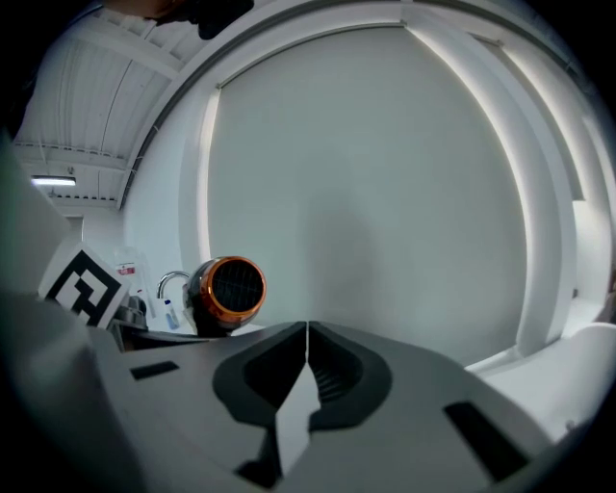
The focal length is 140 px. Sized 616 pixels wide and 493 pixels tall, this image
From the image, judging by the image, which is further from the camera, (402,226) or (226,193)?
(226,193)

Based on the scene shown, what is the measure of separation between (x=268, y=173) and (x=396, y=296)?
0.670 metres

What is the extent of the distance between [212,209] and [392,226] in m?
0.836

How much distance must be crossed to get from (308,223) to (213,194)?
1.900 ft

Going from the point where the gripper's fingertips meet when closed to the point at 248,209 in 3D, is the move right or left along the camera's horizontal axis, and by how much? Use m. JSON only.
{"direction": "left", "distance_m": 0.260}

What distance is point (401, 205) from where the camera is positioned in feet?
1.351

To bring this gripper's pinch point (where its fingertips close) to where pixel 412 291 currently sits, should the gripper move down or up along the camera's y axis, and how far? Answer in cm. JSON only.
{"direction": "down", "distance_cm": 8.9}

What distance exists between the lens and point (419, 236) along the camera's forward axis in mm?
399

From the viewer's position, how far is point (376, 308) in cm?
45.0

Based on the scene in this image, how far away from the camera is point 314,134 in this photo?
1.600ft

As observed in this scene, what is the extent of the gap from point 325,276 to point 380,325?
10.39 inches

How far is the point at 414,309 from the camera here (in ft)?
1.342

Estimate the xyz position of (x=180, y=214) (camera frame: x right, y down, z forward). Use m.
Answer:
(-0.643, -0.168, 0.573)

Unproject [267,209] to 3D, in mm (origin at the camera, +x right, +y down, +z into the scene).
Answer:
(-173, -156, 565)

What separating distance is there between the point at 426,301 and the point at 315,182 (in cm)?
56.9

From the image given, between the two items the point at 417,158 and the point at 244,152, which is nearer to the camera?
the point at 417,158

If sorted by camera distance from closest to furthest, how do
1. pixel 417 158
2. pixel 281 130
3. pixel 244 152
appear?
1. pixel 417 158
2. pixel 281 130
3. pixel 244 152

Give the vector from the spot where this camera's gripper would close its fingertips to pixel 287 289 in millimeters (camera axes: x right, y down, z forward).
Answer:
(-81, 107, 443)

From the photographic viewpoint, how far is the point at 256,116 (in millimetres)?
575

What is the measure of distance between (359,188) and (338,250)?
0.730 feet

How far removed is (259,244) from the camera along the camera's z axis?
58.3cm

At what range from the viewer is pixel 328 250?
49.3 centimetres

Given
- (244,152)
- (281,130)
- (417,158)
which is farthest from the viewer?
(244,152)

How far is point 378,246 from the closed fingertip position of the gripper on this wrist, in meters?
0.409

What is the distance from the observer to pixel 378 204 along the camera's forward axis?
435 mm

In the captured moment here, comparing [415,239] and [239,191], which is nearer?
[415,239]

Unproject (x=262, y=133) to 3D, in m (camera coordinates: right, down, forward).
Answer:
(-0.225, -0.541, 0.564)
